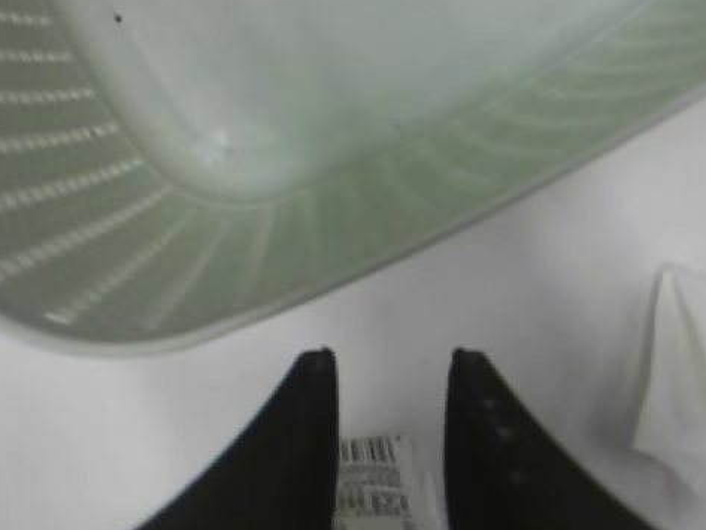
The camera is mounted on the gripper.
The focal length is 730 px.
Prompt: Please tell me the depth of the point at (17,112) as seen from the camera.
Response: around 0.145 m

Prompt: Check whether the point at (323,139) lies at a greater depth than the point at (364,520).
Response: yes

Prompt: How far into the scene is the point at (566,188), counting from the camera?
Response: around 0.198 m

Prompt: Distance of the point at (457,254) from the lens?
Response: around 0.199 m

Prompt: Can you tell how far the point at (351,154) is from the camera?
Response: around 0.193 m

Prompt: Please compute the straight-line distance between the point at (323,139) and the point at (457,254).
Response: around 0.048 m

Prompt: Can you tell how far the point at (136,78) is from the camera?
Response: around 0.190 m

